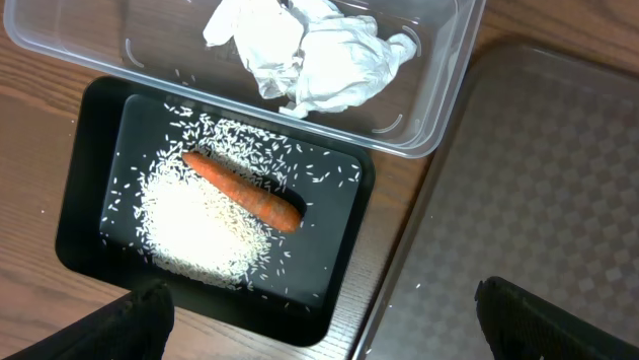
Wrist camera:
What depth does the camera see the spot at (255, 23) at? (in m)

0.280 m

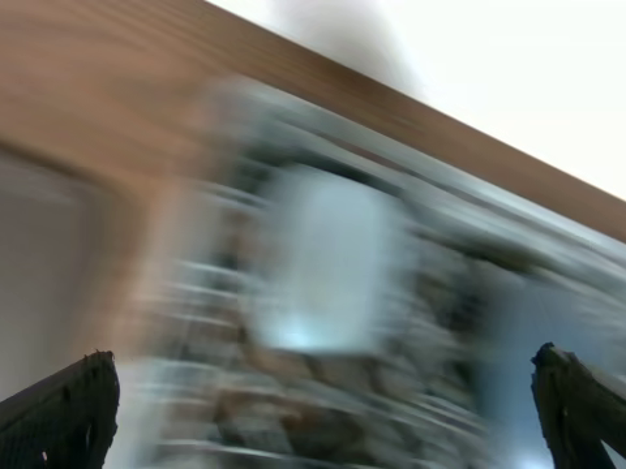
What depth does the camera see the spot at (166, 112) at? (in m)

0.325 m

